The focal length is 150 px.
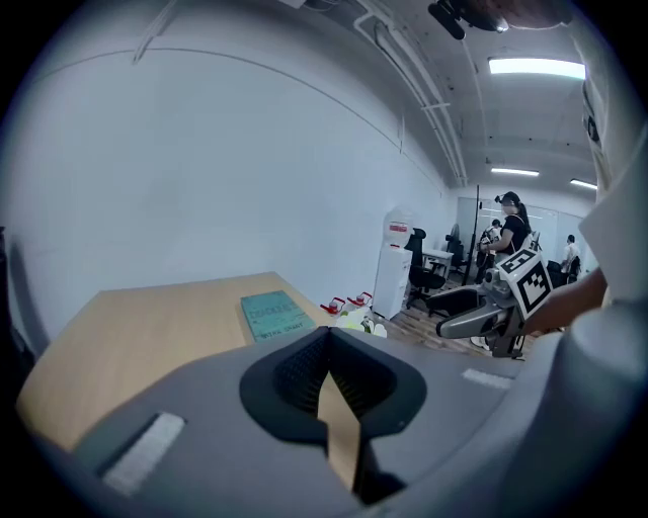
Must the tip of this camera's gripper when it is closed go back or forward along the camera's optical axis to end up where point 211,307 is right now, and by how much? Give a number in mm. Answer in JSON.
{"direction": "forward", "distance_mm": 349}

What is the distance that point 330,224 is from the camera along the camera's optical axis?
113.0 centimetres

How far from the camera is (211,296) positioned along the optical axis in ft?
1.714

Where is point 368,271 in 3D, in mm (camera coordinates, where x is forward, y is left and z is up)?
(1595, -445, -160)

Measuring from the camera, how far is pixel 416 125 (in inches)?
69.08

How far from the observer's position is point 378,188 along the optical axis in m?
1.412

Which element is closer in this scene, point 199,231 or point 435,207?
point 199,231

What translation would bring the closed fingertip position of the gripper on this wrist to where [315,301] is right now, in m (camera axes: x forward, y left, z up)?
(1.095, 0.095, -0.314)

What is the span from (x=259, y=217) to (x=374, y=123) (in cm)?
142.9

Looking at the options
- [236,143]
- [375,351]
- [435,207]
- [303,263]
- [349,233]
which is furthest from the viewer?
[435,207]

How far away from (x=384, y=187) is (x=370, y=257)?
2.473 feet

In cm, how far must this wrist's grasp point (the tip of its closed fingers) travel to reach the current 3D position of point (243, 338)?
37.0

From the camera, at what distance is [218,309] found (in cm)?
45.7

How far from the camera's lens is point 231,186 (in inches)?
26.39

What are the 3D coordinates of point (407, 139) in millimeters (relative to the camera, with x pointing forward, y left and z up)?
(1621, -1095, 1590)

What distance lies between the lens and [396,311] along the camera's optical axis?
1.741 metres

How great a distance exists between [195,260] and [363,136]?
157.2 centimetres

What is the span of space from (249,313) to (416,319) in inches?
77.09

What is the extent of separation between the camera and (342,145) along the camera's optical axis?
40.70 inches

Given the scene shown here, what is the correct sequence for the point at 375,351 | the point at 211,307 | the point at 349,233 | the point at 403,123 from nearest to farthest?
the point at 375,351, the point at 211,307, the point at 349,233, the point at 403,123

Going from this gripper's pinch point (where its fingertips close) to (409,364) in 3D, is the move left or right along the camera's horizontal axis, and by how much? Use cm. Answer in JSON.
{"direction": "right", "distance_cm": 2.6}

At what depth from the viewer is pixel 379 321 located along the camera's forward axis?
5.405 ft

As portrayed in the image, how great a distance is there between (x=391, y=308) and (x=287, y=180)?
1.639 metres

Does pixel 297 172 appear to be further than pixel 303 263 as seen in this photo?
No

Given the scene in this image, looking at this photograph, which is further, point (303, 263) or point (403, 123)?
point (403, 123)

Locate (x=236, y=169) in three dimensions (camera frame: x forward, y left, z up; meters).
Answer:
(0.661, 0.462, 0.451)

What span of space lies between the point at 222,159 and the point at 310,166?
53.2 centimetres
